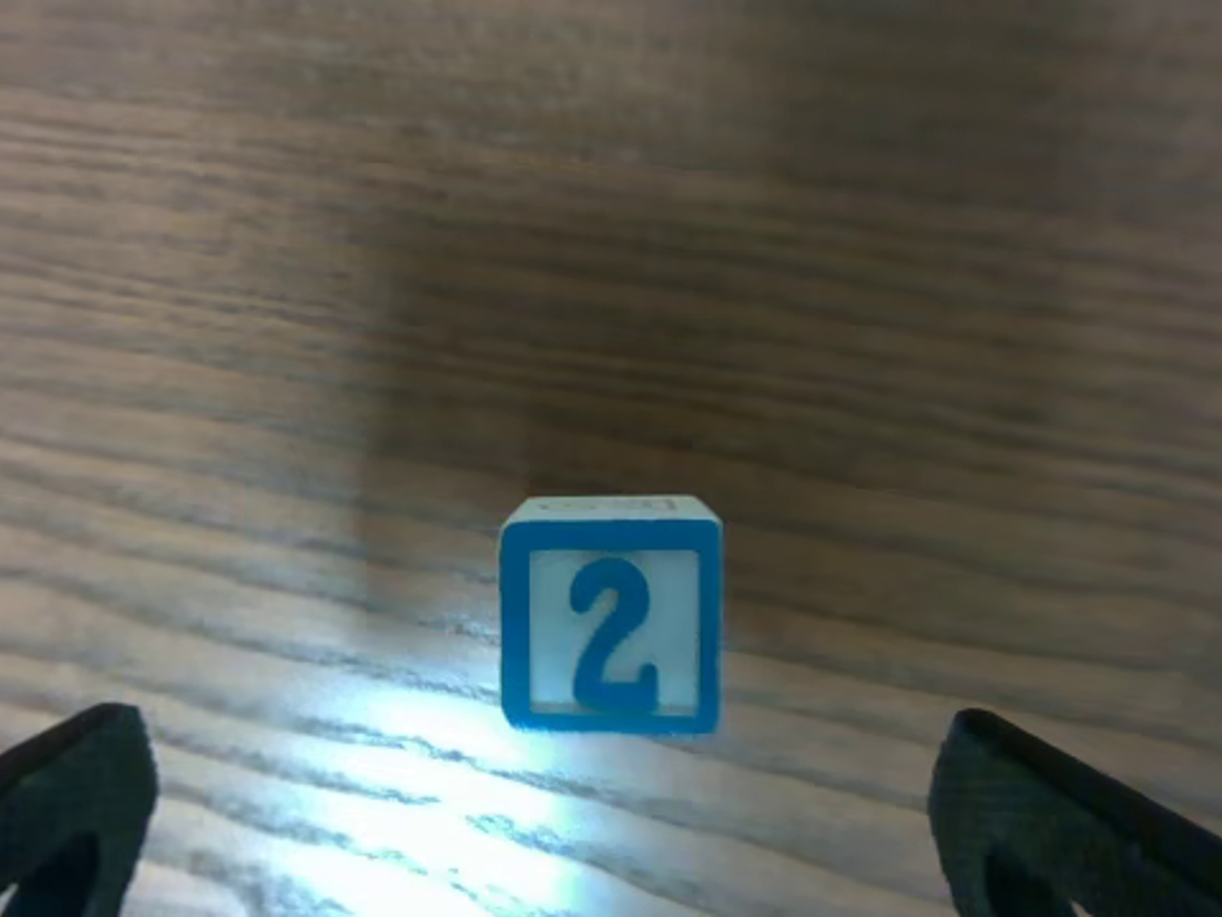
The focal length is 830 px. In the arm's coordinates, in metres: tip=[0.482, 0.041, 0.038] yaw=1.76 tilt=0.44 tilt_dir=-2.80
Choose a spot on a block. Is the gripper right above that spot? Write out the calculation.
Block: pixel (612, 559)
Spot straight below the gripper: (536, 711)
Offset right in the image ≈ 0.010 m
Offset up in the image ≈ 0.020 m
Image right, in the arm's axes = (cos(yaw), sin(yaw)) = (cos(1.76), sin(1.76)) = (-0.188, 0.982)
Image up, in the arm's axes = (-sin(yaw), cos(yaw)) = (-0.982, -0.188)
Move = offset right × image right + offset up × image up = 0.010 × (-0.188, 0.982) + 0.020 × (-0.982, -0.188) = (-0.022, 0.006) m
New position = tip + move = (0.482, 0.041) + (-0.022, 0.006) = (0.460, 0.047) m
Distance to move = √((-0.022)² + 0.006²) = 0.023 m
Lined up (within 0.02 m)? 0.023 ≥ 0.02, so no
